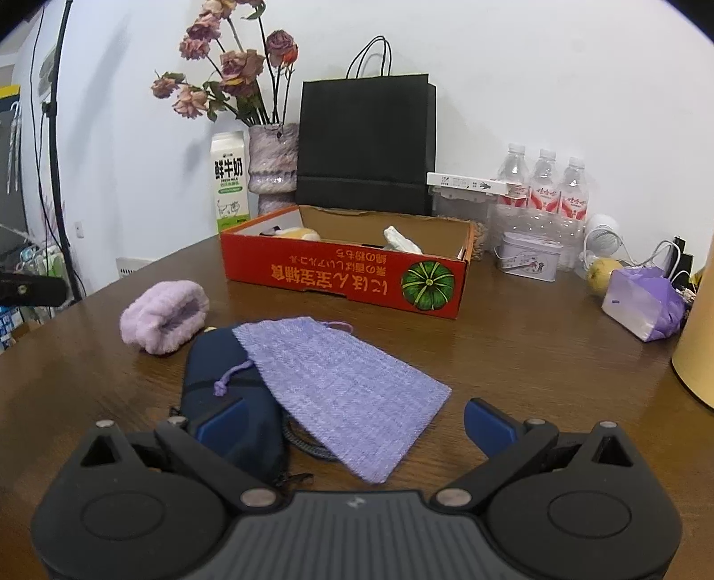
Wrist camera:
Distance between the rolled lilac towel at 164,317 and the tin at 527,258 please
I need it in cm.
Roughly 52.0 centimeters
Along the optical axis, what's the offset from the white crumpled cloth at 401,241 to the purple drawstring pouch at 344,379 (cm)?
Roughly -15.5 centimeters
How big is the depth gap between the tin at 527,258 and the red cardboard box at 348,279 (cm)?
Roughly 10.9 centimeters
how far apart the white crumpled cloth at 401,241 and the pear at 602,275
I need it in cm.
Roughly 33.3 centimeters
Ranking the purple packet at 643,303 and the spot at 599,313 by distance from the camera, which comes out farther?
The spot at 599,313
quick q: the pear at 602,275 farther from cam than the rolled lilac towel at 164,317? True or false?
True
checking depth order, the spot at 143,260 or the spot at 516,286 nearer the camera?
The spot at 516,286
